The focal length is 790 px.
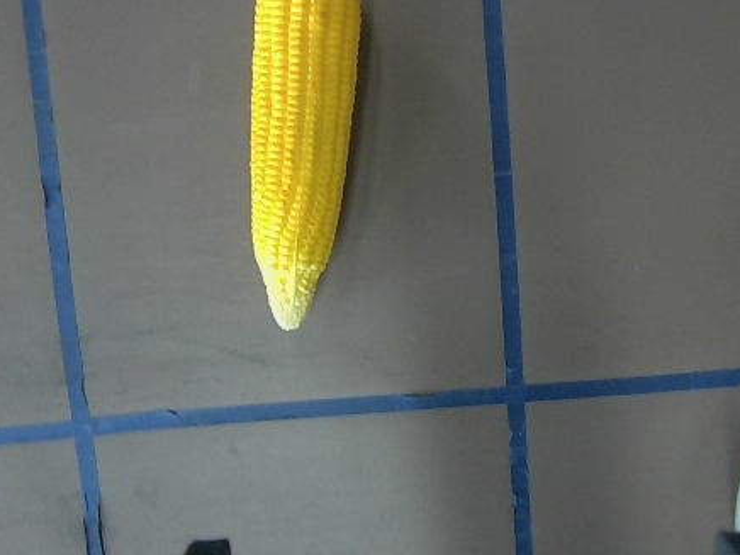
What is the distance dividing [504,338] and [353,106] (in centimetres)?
15.0

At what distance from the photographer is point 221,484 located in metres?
0.443

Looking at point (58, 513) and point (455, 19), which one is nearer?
point (455, 19)

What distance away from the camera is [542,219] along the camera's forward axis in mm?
420

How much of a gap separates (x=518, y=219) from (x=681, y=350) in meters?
0.116

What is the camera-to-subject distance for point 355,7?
0.384 metres

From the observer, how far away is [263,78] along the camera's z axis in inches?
15.03

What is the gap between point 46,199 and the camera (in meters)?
0.427

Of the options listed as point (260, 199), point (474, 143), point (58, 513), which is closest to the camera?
point (260, 199)

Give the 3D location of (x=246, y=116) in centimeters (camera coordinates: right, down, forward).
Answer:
(-6.5, -8.6, 41.9)

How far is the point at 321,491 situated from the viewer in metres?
0.442

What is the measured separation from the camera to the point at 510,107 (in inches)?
16.26

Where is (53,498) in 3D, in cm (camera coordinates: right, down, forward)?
(-17.6, 12.3, 44.7)

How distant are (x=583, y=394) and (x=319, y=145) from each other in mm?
198

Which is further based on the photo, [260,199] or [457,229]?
[457,229]

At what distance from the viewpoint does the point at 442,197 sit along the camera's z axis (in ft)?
1.380

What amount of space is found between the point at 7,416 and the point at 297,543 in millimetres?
175

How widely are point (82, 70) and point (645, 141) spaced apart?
0.300m

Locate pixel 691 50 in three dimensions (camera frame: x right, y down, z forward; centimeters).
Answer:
(17.0, -12.0, 40.6)

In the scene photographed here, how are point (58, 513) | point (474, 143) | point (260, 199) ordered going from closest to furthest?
point (260, 199), point (474, 143), point (58, 513)

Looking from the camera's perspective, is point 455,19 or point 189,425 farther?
point 189,425

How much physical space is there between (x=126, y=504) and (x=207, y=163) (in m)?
0.195

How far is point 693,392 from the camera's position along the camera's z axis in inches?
16.86
